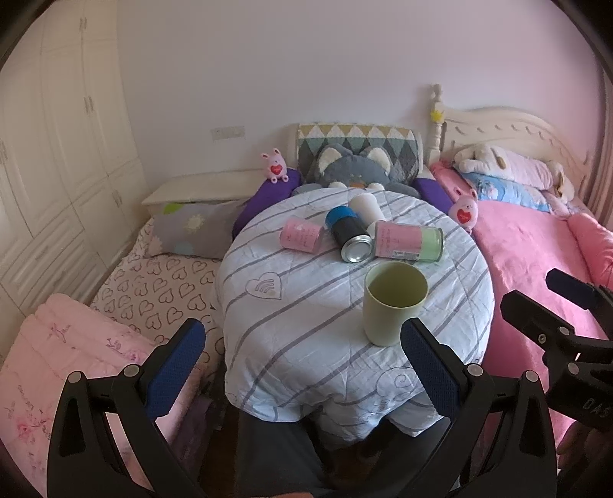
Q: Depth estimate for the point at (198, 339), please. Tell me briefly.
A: 10 cm.
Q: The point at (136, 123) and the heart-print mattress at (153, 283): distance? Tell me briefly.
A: Straight line: 143 cm.
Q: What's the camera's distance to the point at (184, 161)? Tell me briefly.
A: Its depth is about 158 cm.
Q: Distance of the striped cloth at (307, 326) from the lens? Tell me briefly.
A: About 33 cm.
